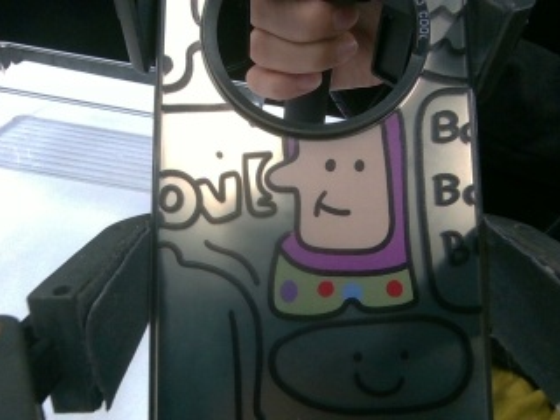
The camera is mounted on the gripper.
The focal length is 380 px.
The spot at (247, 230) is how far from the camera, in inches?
3.1 inches
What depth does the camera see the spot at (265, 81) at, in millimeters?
189 millimeters
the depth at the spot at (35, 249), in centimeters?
25.5 centimeters
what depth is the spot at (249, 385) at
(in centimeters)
7.7 centimeters
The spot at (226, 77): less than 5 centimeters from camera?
no
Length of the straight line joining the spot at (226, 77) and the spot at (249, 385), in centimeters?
6.5 centimeters
